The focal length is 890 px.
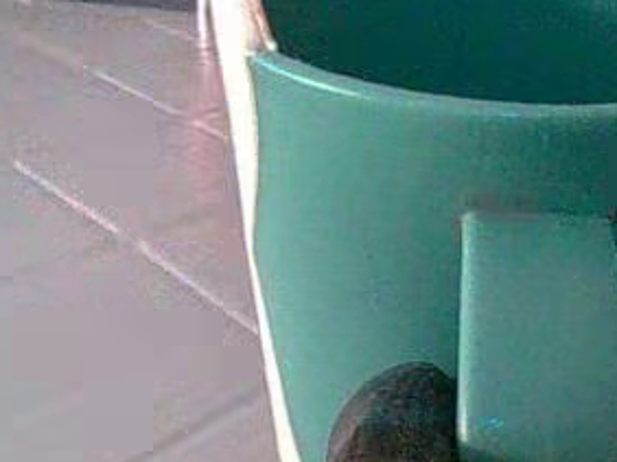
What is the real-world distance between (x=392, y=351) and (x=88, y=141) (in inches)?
15.32

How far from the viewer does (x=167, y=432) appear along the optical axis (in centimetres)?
26.0

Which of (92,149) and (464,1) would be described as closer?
(464,1)

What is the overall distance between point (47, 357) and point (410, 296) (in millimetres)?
213

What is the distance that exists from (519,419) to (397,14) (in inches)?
4.26

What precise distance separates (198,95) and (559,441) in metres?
0.509

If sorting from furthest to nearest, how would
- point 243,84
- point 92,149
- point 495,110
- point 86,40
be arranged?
point 86,40 > point 92,149 > point 243,84 > point 495,110

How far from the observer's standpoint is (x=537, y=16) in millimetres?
167

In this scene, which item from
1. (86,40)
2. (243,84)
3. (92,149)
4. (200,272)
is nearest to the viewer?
(243,84)

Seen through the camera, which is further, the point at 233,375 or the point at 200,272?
the point at 200,272

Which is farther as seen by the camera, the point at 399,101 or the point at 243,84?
the point at 243,84

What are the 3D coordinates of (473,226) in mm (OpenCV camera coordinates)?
(17, 0, 90)

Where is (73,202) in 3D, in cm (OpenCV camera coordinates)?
(-10.0, -1.1, 40.2)

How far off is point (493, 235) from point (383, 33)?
8.4cm

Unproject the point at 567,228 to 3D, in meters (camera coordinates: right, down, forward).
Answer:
(0.026, 0.000, 0.087)

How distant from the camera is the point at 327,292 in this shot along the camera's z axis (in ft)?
0.366

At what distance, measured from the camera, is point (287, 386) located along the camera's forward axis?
13.1 cm

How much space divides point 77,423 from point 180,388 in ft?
0.110

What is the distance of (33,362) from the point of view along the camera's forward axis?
28.8cm

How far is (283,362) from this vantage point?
0.130 meters

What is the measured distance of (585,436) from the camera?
0.226ft

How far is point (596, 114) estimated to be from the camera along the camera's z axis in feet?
0.279

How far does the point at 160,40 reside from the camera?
0.678 m
